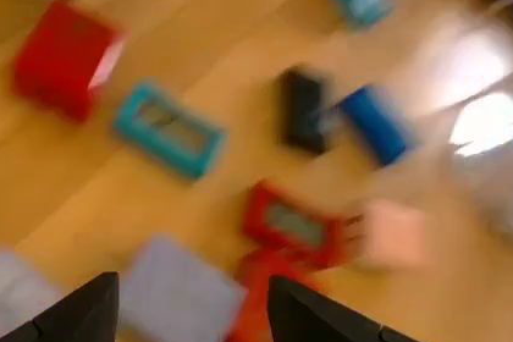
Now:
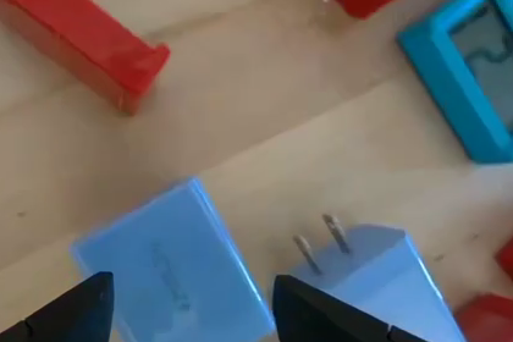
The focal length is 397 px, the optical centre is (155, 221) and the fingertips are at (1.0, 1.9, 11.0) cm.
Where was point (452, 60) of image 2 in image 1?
[143, 130]
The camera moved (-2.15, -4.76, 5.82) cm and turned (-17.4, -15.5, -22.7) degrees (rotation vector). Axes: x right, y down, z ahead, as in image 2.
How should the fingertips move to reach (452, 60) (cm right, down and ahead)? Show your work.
Match in image 1: (143, 130)
Lens distortion: small
Without the rotation = (143, 130) rotated by (17.4, 15.5, 22.7) degrees = (326, 10)
Disparity in x = 326 − 452 = -126 px
Pixels from centre = 326 − 155 = 171 px
Depth = (focal length × move right − pixels from centre × move ahead) / disparity = (397 × (-2.15) − 171 × 5.82) / (-126) = (-853.55 − 995.22) / (-126) = -1848.77 / (-126) = 14.7 cm
Right of the camera ≈ 11.2 cm
Down from the camera ≈ -6.1 cm
From the fingertips = (right, down, depth) − fingertips = (11.2, -6.1, 14.7) − (1.0, 1.9, 11.0) = (10.2, -8.0, 3.7) cm
Would closing now pinch that exact spot? no
